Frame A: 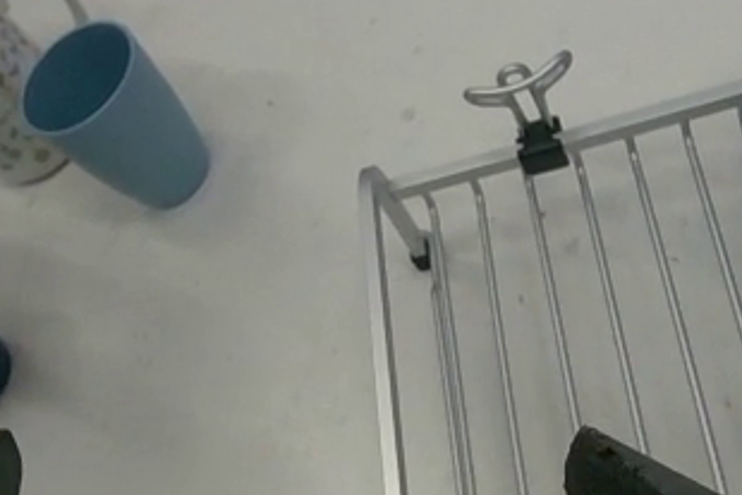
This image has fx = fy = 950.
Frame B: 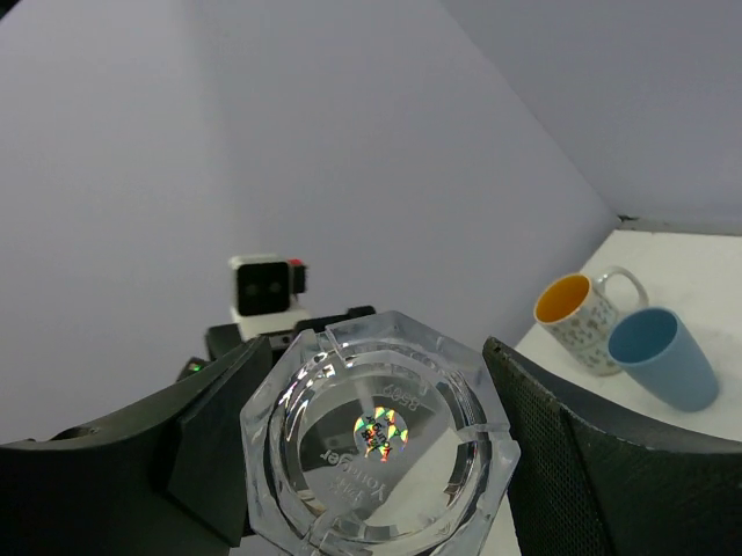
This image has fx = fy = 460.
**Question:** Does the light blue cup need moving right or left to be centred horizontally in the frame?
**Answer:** Left

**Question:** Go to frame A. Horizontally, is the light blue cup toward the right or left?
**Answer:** Left

